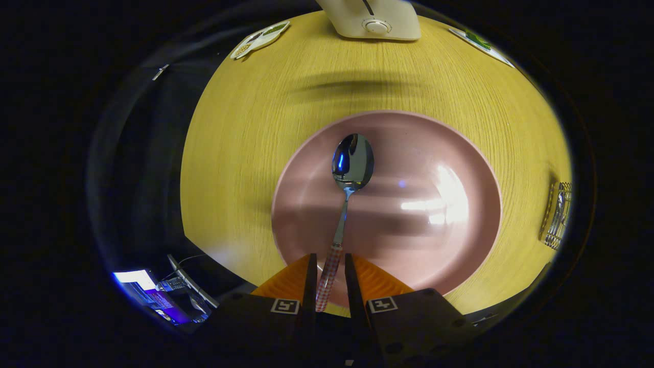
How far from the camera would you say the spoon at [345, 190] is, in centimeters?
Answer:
Approximately 14.4 cm.
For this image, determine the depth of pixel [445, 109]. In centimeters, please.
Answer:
It's roughly 11.9 cm from the lens.
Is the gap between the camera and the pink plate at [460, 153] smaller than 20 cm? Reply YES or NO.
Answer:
YES
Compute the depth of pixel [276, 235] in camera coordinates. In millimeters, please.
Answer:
Somewhere near 149 mm.
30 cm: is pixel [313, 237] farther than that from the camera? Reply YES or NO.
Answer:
NO
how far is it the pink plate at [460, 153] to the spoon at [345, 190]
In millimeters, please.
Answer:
About 109 mm.
